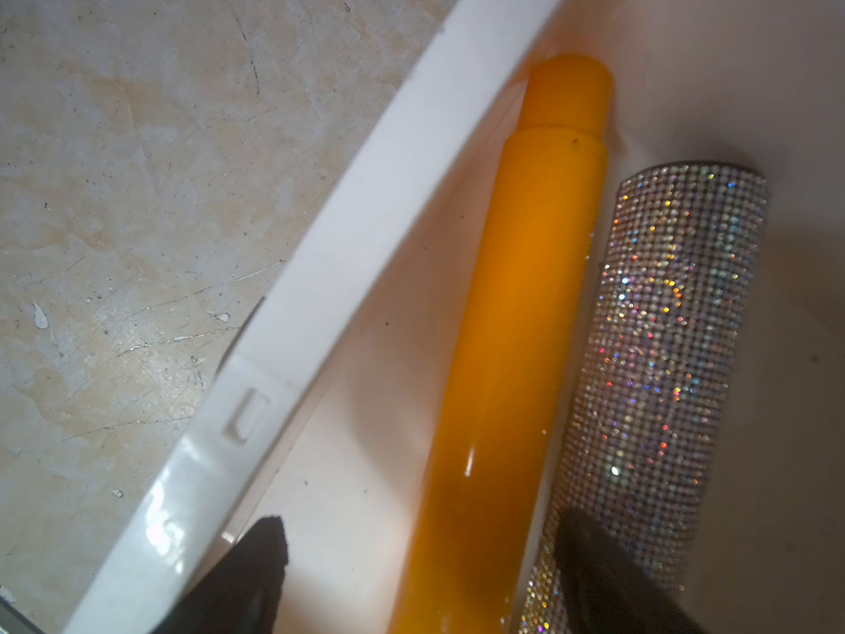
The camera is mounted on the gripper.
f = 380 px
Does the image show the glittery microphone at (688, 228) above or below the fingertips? Above
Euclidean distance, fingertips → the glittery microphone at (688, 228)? About 10.6 centimeters
